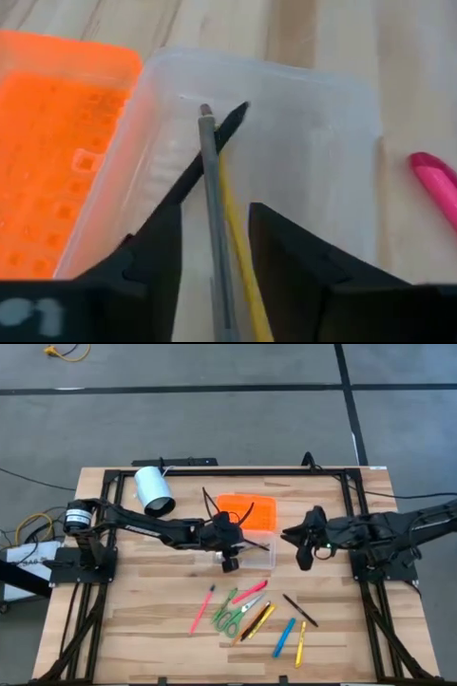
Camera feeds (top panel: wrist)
* **the yellow pencil near (239, 243) left or right of hand:** Right
* **the dark pen near (187, 180) sideways correction:** Left by 1.1 cm
* **jaw tips to the yellow pencil near (239, 243) forward along the gripper's pointing direction:** 5.6 cm
